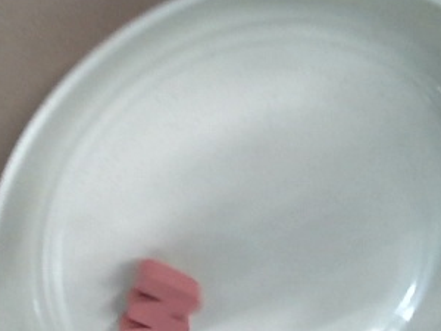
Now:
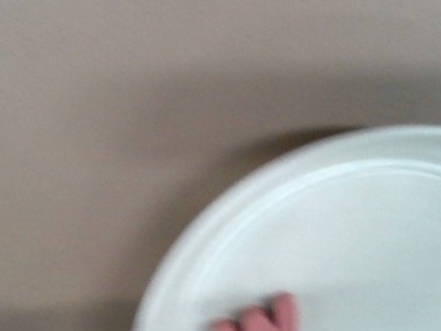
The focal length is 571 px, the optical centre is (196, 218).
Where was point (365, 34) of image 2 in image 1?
out of view
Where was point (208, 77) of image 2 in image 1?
out of view
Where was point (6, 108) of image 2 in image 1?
out of view
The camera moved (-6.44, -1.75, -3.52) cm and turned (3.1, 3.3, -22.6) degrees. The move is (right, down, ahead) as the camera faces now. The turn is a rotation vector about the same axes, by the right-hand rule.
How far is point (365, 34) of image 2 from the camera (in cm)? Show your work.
In image 1: out of view, so can't triangulate
Estimated depth ≈ 20.4 cm
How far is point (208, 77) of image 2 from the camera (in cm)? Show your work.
In image 1: out of view, so can't triangulate
Estimated depth ≈ 20.5 cm
